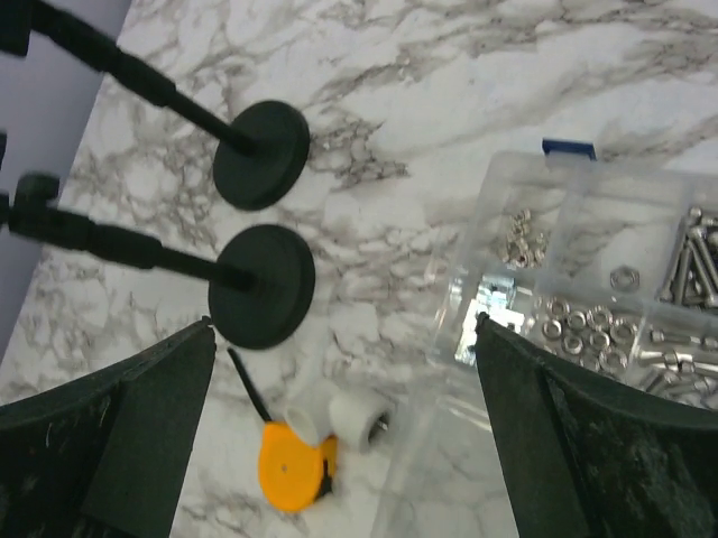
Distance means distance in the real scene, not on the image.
Please determine how far apart point (495, 110) and point (303, 191) are.
Answer: 169 mm
how far away is point (94, 276) from the camera in this shot
Answer: 528 mm
In terms of distance to the camera, which is greater: point (495, 110) or point (150, 413)?
Answer: Point (495, 110)
Depth estimate for point (171, 102), please.
Answer: 330 mm
Along the viewing direction, how far away is point (303, 191)?
Answer: 385 mm
What's the depth to point (403, 36)?
Answer: 369 mm
